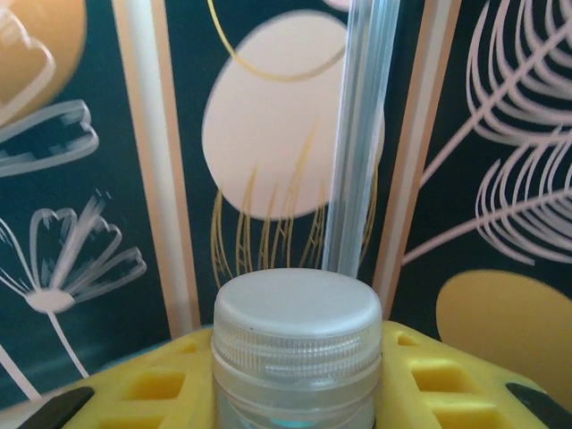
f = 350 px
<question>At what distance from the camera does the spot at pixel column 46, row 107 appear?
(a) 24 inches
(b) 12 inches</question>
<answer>b</answer>
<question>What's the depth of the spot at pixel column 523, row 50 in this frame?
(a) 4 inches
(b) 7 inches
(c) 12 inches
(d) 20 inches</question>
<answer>c</answer>
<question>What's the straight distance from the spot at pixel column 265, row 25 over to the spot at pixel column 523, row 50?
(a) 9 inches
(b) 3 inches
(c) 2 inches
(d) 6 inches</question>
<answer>a</answer>
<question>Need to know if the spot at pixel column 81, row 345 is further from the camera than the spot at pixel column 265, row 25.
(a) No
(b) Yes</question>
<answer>b</answer>
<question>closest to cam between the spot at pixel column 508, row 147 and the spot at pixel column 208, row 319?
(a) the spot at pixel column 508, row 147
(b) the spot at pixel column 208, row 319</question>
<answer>a</answer>
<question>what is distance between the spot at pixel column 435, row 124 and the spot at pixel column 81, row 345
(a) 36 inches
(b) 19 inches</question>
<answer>b</answer>
